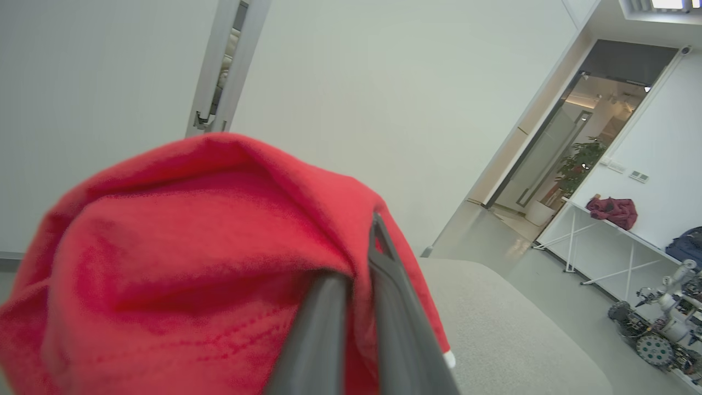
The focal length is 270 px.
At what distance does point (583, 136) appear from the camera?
12.735ft

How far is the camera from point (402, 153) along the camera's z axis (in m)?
0.903

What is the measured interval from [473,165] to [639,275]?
3041 mm

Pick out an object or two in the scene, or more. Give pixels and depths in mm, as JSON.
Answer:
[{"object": "potted plant", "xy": [576, 165], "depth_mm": 3836}, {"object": "open doorway", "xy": [600, 117], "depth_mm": 3775}, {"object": "white trestle table", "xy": [623, 232], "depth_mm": 2813}]

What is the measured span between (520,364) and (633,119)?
13.338 feet

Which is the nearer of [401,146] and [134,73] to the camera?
[134,73]

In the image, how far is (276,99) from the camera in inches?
25.34

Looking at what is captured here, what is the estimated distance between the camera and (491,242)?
3002mm

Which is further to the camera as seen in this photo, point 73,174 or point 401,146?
point 401,146

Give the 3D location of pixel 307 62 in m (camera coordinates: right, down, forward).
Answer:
(-0.100, -0.312, 0.630)

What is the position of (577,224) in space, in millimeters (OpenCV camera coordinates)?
(2829, 353, 3286)

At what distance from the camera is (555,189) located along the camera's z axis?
163.42 inches

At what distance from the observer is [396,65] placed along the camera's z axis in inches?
28.70

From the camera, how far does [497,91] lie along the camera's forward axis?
3.090 feet

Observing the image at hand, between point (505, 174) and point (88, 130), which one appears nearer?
point (88, 130)

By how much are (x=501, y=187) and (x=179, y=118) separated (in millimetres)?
4916

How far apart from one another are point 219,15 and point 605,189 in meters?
4.185

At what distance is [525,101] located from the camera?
1.029 metres
